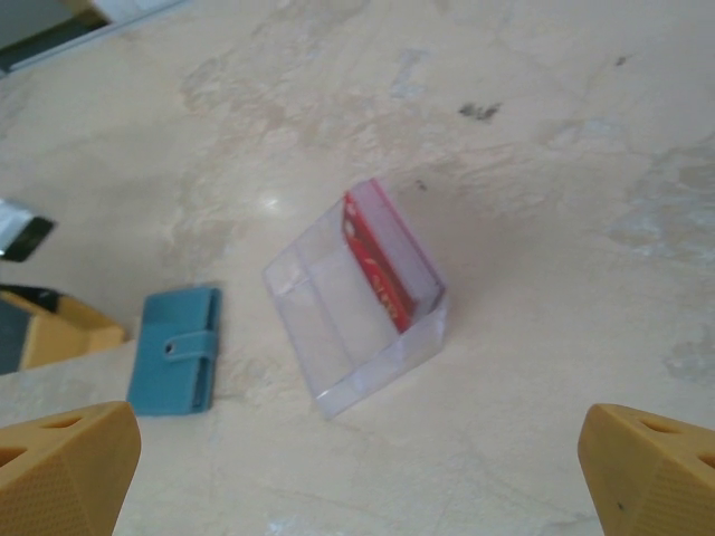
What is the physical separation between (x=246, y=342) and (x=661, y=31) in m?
0.38

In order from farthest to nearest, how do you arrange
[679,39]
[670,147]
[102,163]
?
[102,163] > [679,39] > [670,147]

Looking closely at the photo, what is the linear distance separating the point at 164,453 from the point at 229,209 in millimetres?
216

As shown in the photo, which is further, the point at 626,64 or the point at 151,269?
the point at 151,269

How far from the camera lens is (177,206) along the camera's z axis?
0.45 metres

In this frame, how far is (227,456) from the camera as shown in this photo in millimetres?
326

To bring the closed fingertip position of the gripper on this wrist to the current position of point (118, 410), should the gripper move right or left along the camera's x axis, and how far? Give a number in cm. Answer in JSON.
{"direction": "left", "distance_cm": 4.9}

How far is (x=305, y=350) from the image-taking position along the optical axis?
331 millimetres

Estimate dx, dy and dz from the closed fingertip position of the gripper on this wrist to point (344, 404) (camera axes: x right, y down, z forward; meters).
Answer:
(-0.008, 0.062, 0.210)

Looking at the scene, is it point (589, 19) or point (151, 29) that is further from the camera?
point (151, 29)

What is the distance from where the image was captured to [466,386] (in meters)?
0.28

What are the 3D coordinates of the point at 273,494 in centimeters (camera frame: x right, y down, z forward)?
(-5.6, 15.8, 30.2)

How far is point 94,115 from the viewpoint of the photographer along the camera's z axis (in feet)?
1.89

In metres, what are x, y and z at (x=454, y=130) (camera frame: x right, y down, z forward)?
(0.078, -0.107, 0.346)

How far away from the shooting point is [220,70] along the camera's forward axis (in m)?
0.50

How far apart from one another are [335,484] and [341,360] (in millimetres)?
81

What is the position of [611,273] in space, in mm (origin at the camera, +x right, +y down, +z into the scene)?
(156, 5, 266)

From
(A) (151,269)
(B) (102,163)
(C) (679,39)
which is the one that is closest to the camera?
(C) (679,39)

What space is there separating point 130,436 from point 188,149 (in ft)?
1.42

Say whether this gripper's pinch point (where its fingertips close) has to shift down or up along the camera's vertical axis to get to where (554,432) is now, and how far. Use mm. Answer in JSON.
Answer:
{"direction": "down", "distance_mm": 62}

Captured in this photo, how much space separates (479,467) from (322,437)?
0.11 metres

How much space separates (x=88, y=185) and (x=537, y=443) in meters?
0.54

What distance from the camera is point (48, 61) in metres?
0.69

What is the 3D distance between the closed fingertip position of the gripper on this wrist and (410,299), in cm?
13.9

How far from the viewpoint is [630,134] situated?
29.0 centimetres

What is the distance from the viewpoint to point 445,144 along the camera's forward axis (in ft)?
1.13
